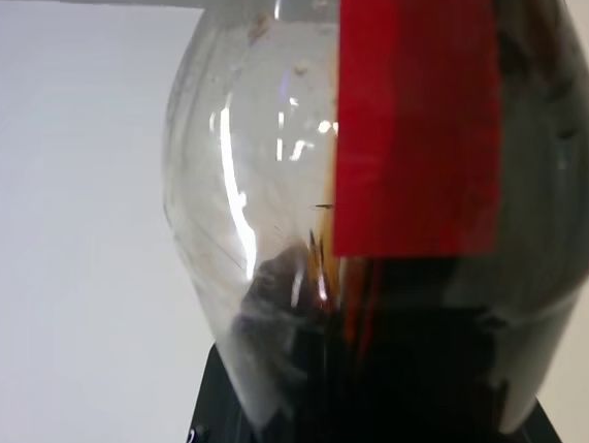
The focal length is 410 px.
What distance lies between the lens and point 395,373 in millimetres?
66

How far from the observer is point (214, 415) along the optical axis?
0.069 meters

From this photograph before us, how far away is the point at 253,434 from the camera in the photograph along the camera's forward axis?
0.064 metres

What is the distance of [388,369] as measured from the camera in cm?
6.6

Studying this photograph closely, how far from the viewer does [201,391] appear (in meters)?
0.076
